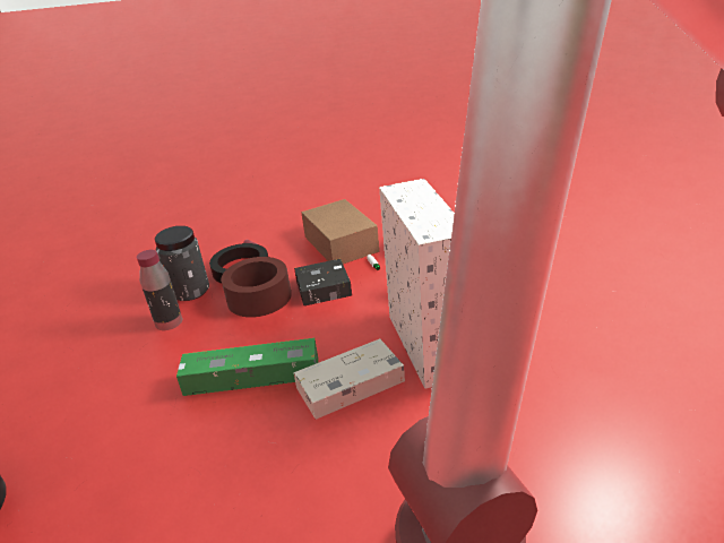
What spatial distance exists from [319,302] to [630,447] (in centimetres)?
49.6

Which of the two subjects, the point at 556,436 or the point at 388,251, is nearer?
the point at 556,436

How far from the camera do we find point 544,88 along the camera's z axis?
33.4cm

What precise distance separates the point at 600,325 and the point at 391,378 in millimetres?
319

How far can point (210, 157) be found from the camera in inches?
62.12

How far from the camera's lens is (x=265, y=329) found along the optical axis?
92.0 centimetres

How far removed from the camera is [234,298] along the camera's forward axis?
93.9 centimetres

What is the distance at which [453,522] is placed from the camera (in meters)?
0.478

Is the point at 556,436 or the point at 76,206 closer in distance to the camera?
the point at 556,436

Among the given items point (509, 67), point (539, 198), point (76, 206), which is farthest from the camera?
point (76, 206)

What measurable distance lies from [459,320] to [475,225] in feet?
0.246

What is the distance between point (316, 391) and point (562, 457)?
0.985ft

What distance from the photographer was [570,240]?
1061 mm

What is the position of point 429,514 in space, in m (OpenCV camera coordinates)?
(0.056, 0.204, 0.500)

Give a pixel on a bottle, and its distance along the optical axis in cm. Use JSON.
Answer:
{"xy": [158, 291], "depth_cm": 90.3}

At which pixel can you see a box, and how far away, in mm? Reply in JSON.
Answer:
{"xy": [244, 367], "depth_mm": 792}

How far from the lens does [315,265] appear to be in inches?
39.81

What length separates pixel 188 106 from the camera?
2.009m

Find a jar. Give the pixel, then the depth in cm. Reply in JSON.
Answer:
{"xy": [182, 261], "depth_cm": 96.2}

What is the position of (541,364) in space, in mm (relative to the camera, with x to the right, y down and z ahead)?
(240, 125, 799)
